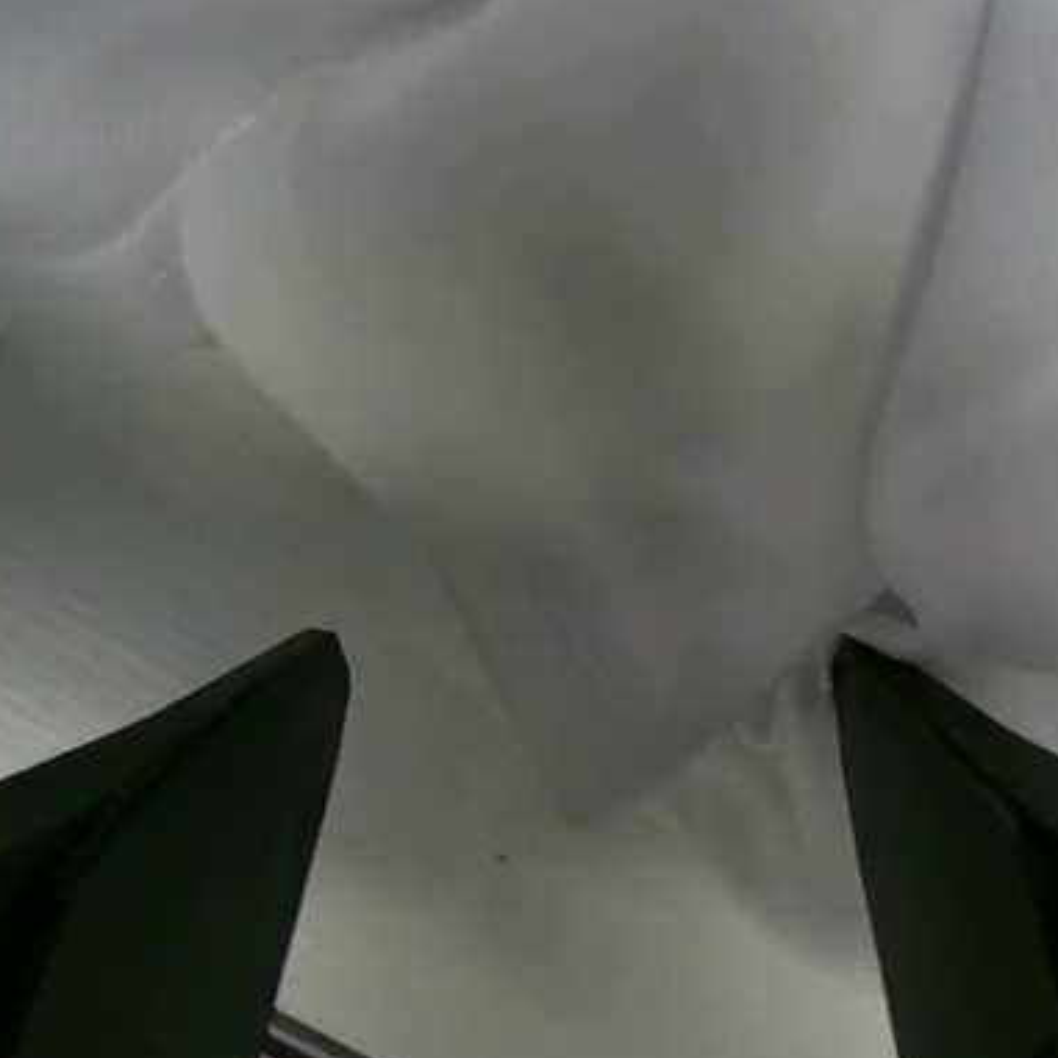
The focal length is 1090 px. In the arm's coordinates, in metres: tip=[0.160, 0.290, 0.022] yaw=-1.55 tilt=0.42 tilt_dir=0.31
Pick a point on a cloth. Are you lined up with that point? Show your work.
Cloth: pixel (981, 265)
Where the gripper would land: (596, 631)
Gap right in the image: about 0.046 m
Gap up in the image: about 0.054 m
Image right, in the arm's axes = (cos(yaw), sin(yaw)) = (cos(-1.55), sin(-1.55)) = (0.021, -1.000)
Image up, in the arm's axes = (-sin(yaw), cos(yaw)) = (1.000, 0.021)
Move = gap right * image right + gap up * image up = 0.046 * (0.021, -1.000) + 0.054 * (1.000, 0.021) = (0.055, -0.045) m
Goal = tip + move = (0.160, 0.290) + (0.055, -0.045) = (0.215, 0.245) m
Distance to move = sqrt(0.055^2 + (-0.045)^2) = 0.071 m
Lined up (within 0.02 m)? 0.071 >= 0.02, so no
